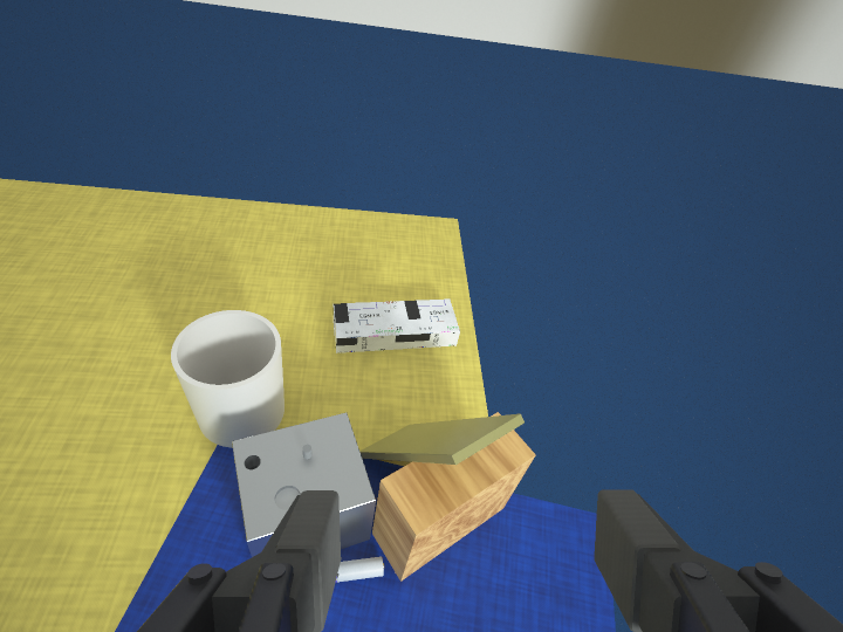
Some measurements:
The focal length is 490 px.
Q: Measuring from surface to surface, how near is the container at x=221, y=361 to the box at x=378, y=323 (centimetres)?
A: 7.6 centimeters.
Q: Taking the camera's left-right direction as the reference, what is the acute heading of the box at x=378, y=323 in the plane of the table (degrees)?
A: 11°.
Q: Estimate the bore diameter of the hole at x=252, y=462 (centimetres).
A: 1.2 centimeters.
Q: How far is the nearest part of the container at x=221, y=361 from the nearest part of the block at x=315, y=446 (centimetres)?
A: 3.6 centimeters.
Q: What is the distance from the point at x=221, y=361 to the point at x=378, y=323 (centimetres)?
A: 17.0 centimeters.
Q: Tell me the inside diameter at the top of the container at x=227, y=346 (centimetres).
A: 7.9 centimeters.
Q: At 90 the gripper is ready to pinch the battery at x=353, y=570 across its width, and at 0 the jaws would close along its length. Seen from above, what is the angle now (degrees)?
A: 9°.
